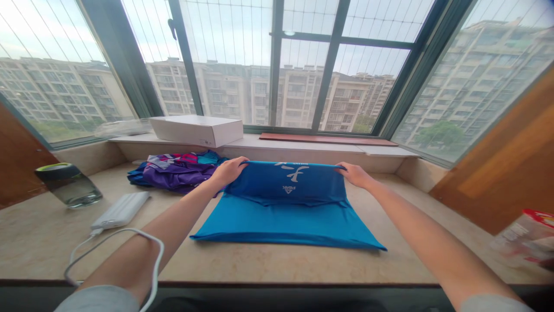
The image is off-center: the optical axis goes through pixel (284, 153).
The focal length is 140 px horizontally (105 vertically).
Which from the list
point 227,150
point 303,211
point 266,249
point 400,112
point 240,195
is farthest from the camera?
point 400,112

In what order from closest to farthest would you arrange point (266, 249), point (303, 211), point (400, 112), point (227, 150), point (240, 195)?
point (266, 249) → point (303, 211) → point (240, 195) → point (227, 150) → point (400, 112)

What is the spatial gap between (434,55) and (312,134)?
77.0cm

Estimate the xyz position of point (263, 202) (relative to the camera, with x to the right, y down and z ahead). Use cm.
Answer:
(-7.4, 23.4, 49.1)

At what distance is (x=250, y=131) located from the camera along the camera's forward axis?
899 millimetres

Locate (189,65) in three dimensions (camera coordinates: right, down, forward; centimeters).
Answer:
(-47.0, -58.0, 68.1)

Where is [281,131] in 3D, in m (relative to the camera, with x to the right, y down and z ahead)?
(-0.014, -0.191, 0.915)

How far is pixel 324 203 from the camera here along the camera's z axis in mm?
506

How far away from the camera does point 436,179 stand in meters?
0.609

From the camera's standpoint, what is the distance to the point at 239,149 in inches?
27.24

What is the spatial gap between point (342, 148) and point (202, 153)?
2.260 ft

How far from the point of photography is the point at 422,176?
672 millimetres

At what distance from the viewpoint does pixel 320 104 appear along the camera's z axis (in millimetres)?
813

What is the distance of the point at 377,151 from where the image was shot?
0.712 m

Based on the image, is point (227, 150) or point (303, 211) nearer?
point (303, 211)

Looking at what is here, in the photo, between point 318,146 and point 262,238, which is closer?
point 262,238

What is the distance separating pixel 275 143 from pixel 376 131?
0.755 metres

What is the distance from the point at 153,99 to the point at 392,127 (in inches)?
58.71

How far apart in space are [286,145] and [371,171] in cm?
52.2

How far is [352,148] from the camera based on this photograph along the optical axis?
0.723 metres

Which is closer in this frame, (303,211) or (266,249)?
(266,249)

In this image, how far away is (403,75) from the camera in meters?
0.775

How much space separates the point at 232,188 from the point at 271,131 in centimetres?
55.1
